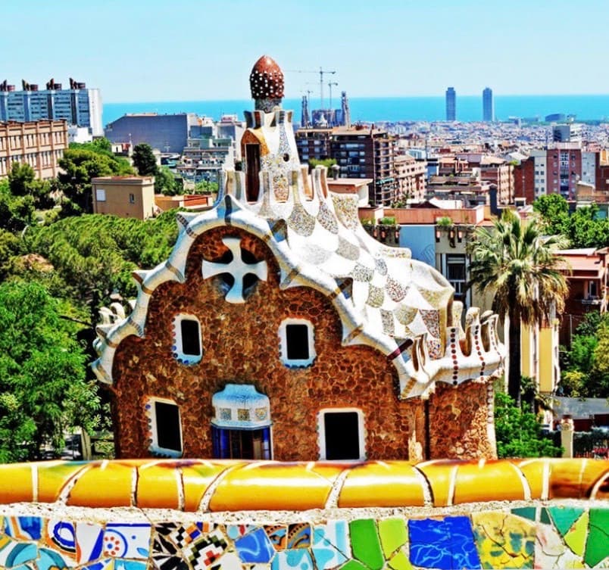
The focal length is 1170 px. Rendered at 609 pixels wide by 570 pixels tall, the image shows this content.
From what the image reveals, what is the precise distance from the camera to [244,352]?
1819 centimetres

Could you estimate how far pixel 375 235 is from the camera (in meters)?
37.6

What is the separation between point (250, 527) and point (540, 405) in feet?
100

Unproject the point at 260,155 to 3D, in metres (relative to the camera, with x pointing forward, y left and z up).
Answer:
(19.64, 0.73, 2.17)

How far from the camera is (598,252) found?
174 ft

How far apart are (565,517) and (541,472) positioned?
0.29m

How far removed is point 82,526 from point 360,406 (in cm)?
1155

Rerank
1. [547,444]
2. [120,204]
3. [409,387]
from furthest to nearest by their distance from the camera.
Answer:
[120,204]
[547,444]
[409,387]

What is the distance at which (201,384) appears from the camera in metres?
18.5

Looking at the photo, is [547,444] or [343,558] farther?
[547,444]

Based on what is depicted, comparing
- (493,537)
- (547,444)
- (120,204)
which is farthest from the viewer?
(120,204)

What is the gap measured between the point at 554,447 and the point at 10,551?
2205cm

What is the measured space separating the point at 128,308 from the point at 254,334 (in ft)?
40.4

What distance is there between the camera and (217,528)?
666cm

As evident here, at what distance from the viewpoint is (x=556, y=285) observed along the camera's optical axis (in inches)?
1205

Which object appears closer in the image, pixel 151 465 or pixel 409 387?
pixel 151 465

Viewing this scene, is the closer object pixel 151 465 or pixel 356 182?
pixel 151 465

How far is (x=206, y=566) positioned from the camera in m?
6.67

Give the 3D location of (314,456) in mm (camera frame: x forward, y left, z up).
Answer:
(18266, -160, -2685)

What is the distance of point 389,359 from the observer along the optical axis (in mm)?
17828

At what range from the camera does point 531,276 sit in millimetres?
30453

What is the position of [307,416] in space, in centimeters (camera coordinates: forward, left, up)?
(1817, -4, -205)

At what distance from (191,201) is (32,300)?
41605 mm
